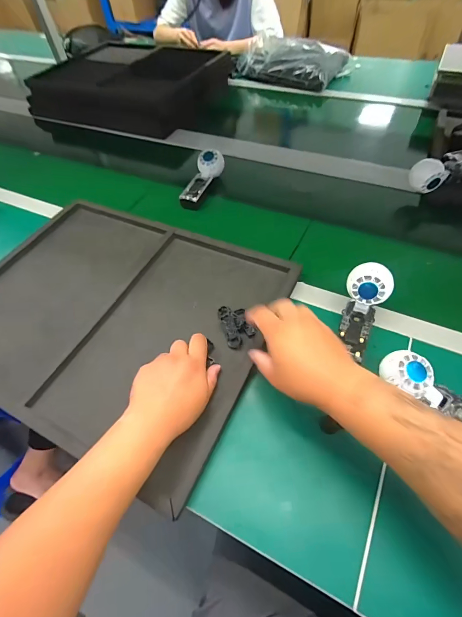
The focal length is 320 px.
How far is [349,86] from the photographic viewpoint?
45.16 inches

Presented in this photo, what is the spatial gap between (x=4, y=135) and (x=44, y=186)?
26.3cm

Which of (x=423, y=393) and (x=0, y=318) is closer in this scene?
(x=423, y=393)

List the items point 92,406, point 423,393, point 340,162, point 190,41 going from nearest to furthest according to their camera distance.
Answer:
point 423,393 < point 92,406 < point 340,162 < point 190,41

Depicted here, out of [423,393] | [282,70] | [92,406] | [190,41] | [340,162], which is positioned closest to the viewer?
[423,393]

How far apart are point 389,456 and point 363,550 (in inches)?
5.62

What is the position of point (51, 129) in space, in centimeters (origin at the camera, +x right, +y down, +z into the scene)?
(-67.2, -67.2, 118.7)

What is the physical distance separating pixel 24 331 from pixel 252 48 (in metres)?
1.206

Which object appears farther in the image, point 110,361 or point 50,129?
point 50,129

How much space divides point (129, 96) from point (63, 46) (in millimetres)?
844

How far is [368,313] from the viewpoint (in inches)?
19.41

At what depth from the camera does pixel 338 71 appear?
1125 millimetres

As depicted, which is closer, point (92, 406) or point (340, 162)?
point (92, 406)

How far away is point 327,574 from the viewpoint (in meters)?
0.346

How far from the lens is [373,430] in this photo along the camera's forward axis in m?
0.295

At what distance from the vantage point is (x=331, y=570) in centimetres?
34.7

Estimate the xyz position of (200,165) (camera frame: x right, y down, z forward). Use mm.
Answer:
(-74, -349, 772)

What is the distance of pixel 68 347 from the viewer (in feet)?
1.753

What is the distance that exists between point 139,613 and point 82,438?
84.9 centimetres

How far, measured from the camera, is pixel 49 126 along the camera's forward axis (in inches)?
46.43

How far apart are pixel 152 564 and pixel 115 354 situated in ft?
2.800

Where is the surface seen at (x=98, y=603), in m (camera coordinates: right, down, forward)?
(-0.383, 0.849, 0.915)

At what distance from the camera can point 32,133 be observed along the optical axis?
1.182 meters
